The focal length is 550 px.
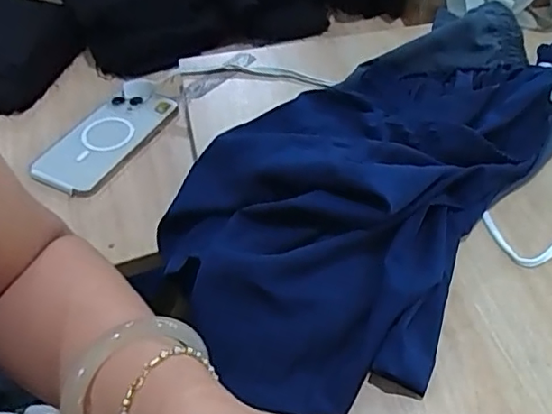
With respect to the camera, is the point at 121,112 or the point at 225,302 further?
the point at 121,112

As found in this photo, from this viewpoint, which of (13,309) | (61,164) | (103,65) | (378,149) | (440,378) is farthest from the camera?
(103,65)

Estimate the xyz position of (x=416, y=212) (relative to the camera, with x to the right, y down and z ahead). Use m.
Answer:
(0.115, 0.005, 0.433)

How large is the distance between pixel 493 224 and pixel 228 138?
258 mm

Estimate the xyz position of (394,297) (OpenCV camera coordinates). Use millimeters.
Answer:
(91, 69, 406)

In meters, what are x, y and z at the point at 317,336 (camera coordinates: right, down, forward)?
(0.032, 0.095, 0.398)

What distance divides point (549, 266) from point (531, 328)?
6.5cm

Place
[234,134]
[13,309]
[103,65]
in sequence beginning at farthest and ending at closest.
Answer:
[103,65] → [234,134] → [13,309]

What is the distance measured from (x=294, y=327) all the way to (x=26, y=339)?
166 millimetres

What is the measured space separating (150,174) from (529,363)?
422 millimetres

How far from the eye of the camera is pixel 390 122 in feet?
1.649

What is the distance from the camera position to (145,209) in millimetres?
582

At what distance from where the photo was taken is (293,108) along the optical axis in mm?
529

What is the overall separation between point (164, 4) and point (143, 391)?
1.847ft

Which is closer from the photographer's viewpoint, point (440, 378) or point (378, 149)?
point (440, 378)

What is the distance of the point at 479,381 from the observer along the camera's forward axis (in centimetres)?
39.4

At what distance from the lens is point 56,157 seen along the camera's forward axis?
61.7 cm

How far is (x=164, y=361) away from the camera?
25.2 cm

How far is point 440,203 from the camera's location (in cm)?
45.4

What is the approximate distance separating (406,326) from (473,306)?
72 mm

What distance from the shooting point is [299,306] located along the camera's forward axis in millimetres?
402

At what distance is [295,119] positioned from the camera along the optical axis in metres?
0.515
